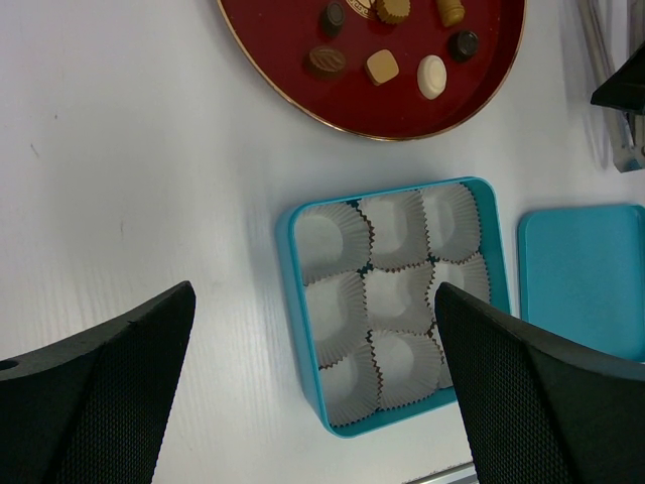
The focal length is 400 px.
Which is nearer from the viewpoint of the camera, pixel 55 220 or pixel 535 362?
pixel 535 362

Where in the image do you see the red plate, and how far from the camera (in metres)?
[403, 113], 0.366 metres

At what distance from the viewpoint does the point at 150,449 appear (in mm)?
111

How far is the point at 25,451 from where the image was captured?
65 mm

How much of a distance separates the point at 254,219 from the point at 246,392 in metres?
0.147

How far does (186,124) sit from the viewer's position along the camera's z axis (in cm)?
31.5

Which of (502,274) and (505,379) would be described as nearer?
(505,379)

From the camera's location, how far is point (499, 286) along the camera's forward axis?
0.358 metres

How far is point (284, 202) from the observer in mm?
339

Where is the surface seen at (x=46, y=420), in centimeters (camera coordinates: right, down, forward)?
(-4.8, 3.1, 6.9)

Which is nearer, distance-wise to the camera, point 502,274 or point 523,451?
point 523,451

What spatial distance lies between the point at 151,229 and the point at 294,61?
0.182 meters

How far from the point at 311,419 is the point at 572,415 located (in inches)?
12.29

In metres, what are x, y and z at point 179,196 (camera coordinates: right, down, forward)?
(-0.114, -0.038, 0.314)

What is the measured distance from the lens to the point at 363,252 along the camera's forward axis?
334mm

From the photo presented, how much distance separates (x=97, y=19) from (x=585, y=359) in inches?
14.39

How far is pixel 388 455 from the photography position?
0.374 metres

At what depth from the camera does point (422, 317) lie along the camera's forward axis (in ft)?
1.169
